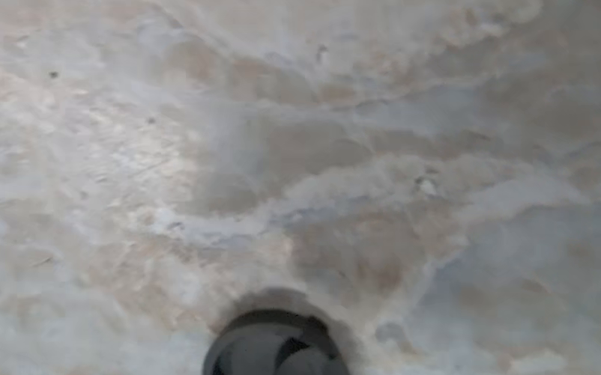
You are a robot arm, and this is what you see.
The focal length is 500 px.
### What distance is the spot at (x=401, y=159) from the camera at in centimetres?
about 11.4 centimeters

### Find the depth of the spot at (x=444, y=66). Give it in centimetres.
about 10.6 centimeters

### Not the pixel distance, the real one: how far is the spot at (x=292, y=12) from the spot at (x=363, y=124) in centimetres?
about 2.7 centimeters

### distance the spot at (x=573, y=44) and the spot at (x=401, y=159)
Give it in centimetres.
about 3.7 centimeters

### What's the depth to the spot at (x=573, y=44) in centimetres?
about 10.4 centimeters

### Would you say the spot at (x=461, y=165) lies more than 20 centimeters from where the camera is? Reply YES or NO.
NO

